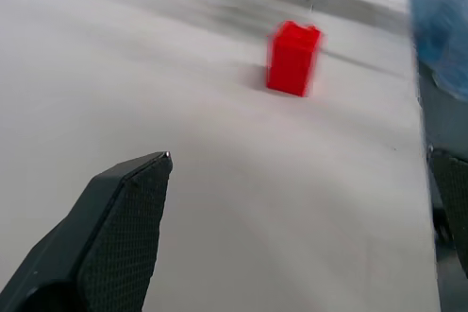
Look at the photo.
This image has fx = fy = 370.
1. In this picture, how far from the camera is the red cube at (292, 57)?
The camera is 24.6 centimeters from the red cube at (292, 57).
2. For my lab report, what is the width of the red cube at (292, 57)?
My estimate is 3.0 centimeters.
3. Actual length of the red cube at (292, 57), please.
I'd put the red cube at (292, 57) at 4.7 centimeters.
